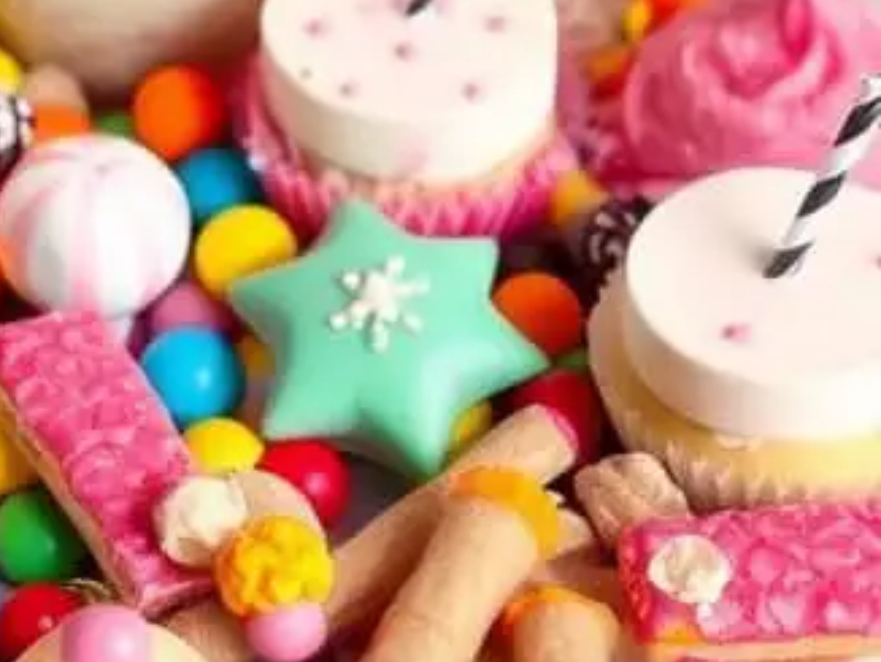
Question: If I drew a straight line from the pink wafer cookie at (98, 444) to the mint green star cookie at (385, 336), how long would it be, in cm?
Answer: 5.7 cm.

Question: What distance is the mint green star cookie at (385, 336) from the camera at, in cm?
Answer: 85.1 cm.

Question: What's the actual width across the mint green star cookie at (385, 336), in cm?
Answer: 5.7 cm.

Question: The pink wafer cookie at (98, 444) width, in cm?
Answer: 2.4 cm.

